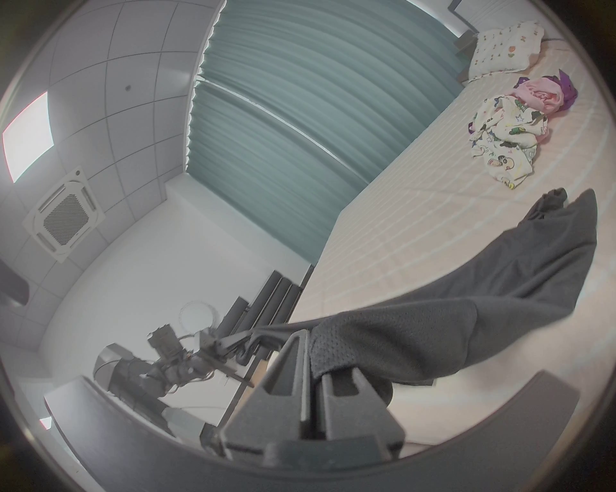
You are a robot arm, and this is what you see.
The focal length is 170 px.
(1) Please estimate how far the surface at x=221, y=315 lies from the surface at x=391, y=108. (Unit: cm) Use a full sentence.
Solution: As the crow flies, the surface at x=221, y=315 to the surface at x=391, y=108 is 307 cm.
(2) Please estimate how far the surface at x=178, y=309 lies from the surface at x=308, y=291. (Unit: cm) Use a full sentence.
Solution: As the crow flies, the surface at x=178, y=309 to the surface at x=308, y=291 is 207 cm.
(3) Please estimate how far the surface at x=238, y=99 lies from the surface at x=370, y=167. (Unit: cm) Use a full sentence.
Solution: As the crow flies, the surface at x=238, y=99 to the surface at x=370, y=167 is 166 cm.
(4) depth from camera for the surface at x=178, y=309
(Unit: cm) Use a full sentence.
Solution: From the lens, the surface at x=178, y=309 is about 183 cm away.
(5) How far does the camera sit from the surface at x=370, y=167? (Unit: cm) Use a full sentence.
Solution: The distance between the lens and the surface at x=370, y=167 is 152 cm.
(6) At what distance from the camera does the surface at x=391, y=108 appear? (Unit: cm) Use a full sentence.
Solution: Seen from the camera, the surface at x=391, y=108 lies at a depth of 108 cm.
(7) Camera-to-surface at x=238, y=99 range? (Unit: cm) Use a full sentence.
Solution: The surface at x=238, y=99 appears at a camera distance of 140 cm.
